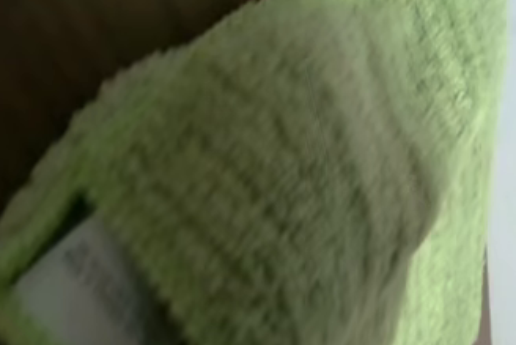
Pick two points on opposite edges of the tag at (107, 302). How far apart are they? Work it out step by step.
True span: about 1.3 cm
Edge pixels: (60, 343), (139, 276)
Apparent span = sqrt((139 - 60)^2 + (343 - 276)^2) = 104 px
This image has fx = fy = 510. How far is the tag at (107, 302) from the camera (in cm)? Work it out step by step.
Depth = focal length * true span / apparent span = 510 * 1.3 / 104 = 6.4 cm
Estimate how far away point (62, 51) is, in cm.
7.9
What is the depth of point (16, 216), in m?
0.073
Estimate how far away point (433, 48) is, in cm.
11.3
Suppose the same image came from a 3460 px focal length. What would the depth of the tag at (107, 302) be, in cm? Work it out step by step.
Depth = focal length * true span / apparent span = 3460 * 1.3 / 104 = 43.2 cm
